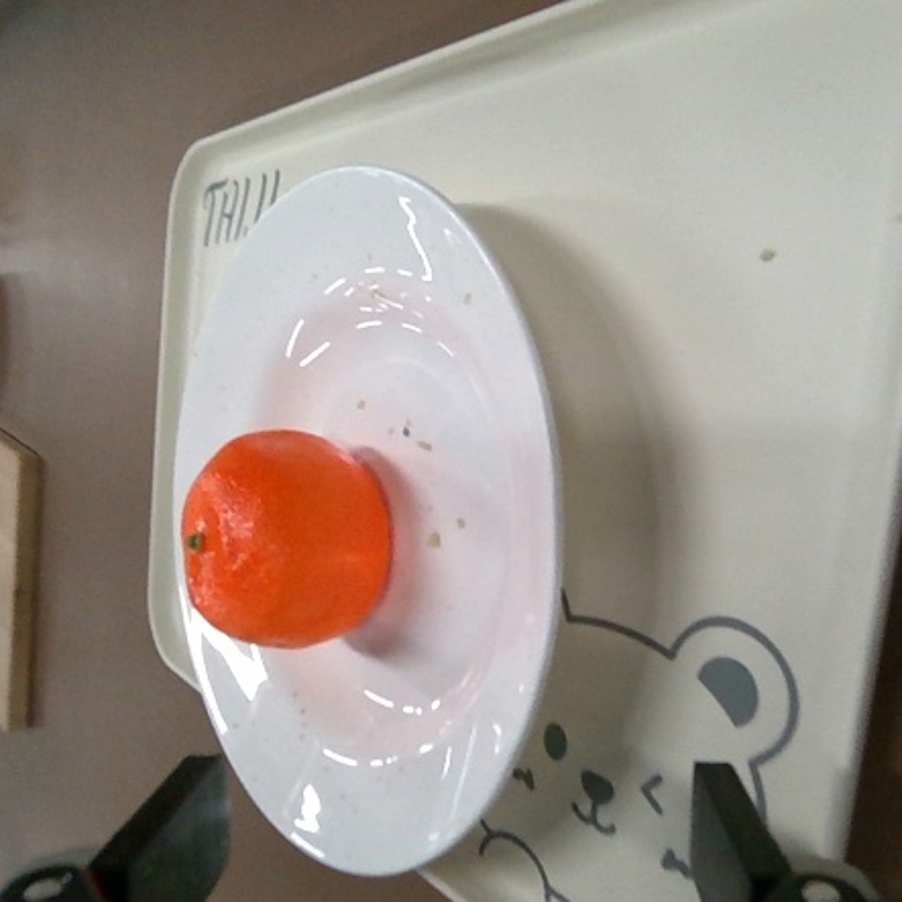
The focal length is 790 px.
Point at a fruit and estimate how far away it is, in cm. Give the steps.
Pixel: (284, 528)
Edges: (286, 430), (286, 646)
Size in the image = 646 - 430 = 216 px
Actual size: about 6.7 cm
Depth = focal length * actual size / size in the image = 790 * 6.7 / 216 = 24.5 cm
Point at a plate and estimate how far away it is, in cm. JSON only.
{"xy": [365, 326], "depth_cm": 26.0}
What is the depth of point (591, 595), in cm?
21.9
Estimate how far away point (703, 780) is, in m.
0.138
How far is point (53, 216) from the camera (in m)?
0.596
